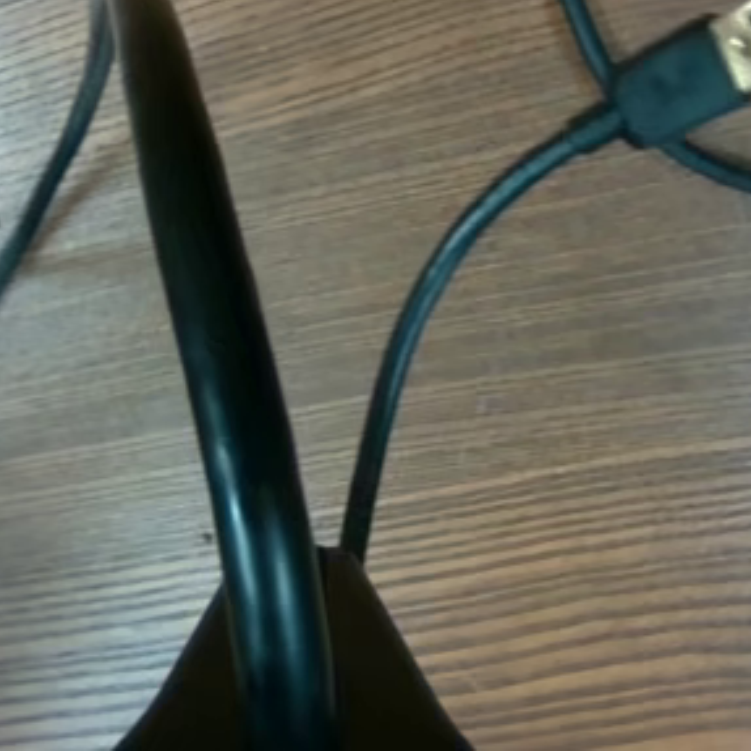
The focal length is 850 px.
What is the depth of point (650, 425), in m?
0.242
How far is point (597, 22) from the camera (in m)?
0.214
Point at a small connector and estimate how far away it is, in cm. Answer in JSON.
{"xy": [694, 74], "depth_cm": 21.2}
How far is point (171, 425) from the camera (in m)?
0.266
